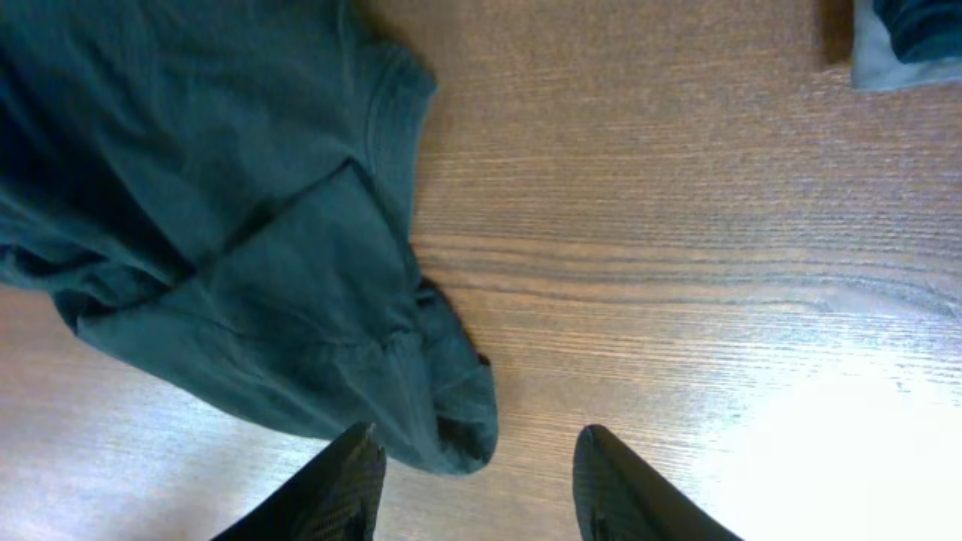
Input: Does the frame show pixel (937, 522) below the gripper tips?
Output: Yes.
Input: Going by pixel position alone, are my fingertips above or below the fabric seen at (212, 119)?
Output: In the picture, the fingertips are below the fabric seen at (212, 119).
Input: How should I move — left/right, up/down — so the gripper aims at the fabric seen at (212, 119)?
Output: Needs 151 millimeters to the left and 34 millimeters up to point at the fabric seen at (212, 119).
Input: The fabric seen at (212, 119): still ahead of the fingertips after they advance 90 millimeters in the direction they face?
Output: yes
